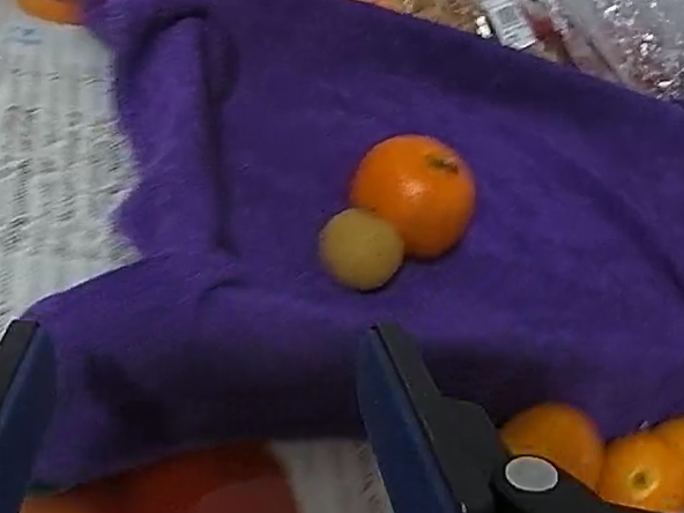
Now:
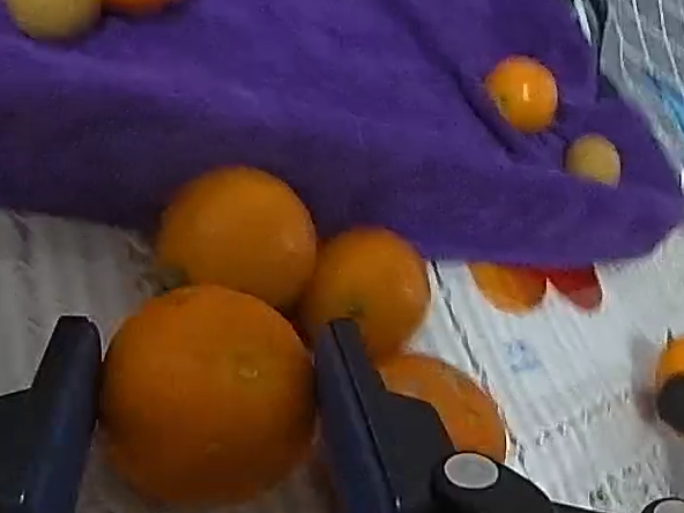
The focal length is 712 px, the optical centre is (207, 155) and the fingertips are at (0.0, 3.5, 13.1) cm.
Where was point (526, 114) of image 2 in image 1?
out of view
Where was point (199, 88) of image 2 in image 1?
[483, 324]
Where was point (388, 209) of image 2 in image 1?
[636, 411]
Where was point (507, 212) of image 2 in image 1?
out of view
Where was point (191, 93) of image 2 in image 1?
[478, 329]
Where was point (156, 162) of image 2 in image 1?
[460, 394]
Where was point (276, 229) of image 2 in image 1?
[562, 443]
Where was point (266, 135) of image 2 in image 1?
[538, 360]
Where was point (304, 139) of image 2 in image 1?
[567, 360]
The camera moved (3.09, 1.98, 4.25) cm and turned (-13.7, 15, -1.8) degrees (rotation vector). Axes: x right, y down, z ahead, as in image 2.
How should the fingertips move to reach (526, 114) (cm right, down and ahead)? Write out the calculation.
Match in image 1: out of view, so can't triangulate
Depth by eye ≈ 26.2 cm
Right of the camera ≈ 12.7 cm
Down from the camera ≈ -1.6 cm
Offset = (right, down, depth) - fingertips = (12.7, -1.6, 26.2) - (0.0, 3.5, 13.1) = (12.7, -5.1, 13.1) cm
Between the fingers? no
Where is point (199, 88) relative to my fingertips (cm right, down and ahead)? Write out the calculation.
Match in image 1: (483, 324)
Lens distortion: too large to triangulate
Depth by eye ≈ 15.0 cm
Right of the camera = (x - centre x) · depth / focal length = (199 - 207) · 15.0 / 712 = -0.2 cm
Down from the camera = (y - centre y) · depth / focal length = (88 - 155) · 15.0 / 712 = -1.4 cm
Offset = (right, down, depth) - fingertips = (-0.2, -1.4, 15.0) - (0.0, 3.5, 13.1) = (-0.2, -4.9, 1.9) cm
Between the fingers? no
